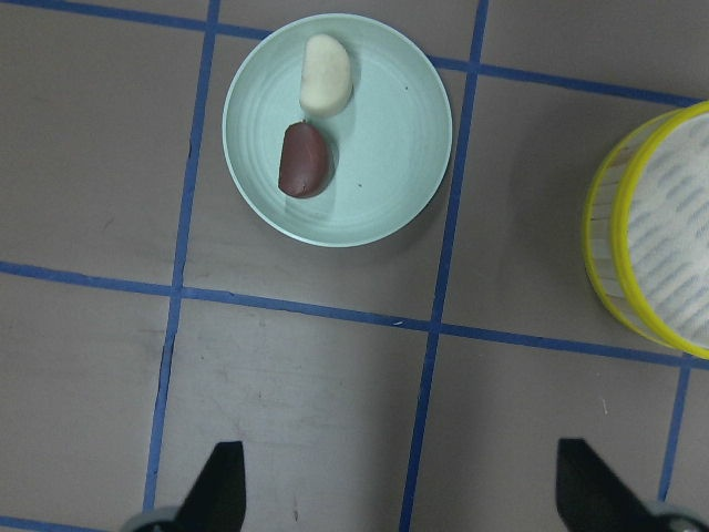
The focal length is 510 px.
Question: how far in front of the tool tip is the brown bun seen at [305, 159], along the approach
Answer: 28.4 cm

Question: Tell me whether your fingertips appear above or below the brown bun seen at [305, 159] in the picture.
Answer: below

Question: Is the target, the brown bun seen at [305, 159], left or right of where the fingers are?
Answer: left

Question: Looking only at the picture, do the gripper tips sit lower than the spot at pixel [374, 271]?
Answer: yes

